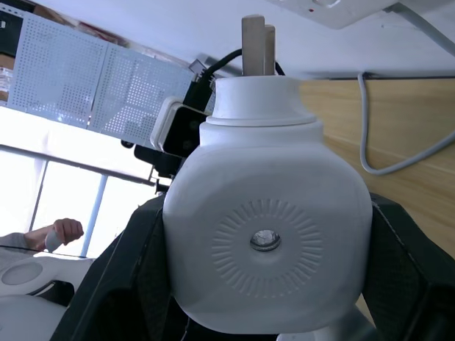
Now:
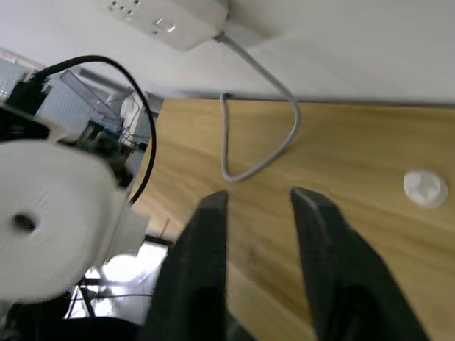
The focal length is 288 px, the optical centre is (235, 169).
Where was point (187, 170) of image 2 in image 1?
hidden
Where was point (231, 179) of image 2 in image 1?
[373, 172]
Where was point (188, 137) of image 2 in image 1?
hidden
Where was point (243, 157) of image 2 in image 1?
[390, 147]
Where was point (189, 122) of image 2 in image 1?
[318, 106]
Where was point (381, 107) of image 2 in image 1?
out of view
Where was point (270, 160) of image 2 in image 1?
[430, 152]
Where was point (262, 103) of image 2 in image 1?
[419, 82]
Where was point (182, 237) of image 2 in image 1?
on the gripper
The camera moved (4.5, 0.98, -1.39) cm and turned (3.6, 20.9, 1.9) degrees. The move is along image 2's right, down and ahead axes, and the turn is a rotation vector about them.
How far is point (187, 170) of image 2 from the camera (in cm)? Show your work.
In image 1: hidden, so can't triangulate
Depth: about 57.6 cm
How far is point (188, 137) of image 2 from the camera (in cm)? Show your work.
In image 1: hidden, so can't triangulate
Depth: about 60.6 cm
